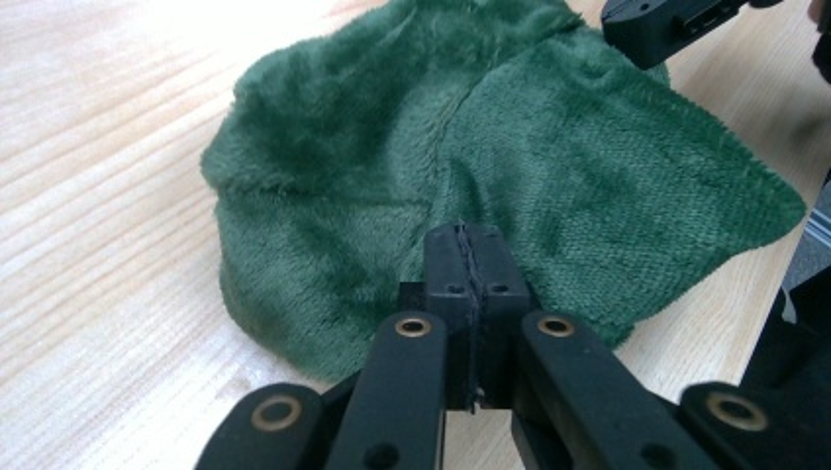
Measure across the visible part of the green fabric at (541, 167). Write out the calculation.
True span ≈ 12.2 cm
Endpoints: (219, 207), (740, 143)
Span in pixels = √((740 - 219)² + (207 - 143)²) = 525 px
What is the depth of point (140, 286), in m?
0.147
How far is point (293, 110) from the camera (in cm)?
12.0
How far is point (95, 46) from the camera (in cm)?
18.9
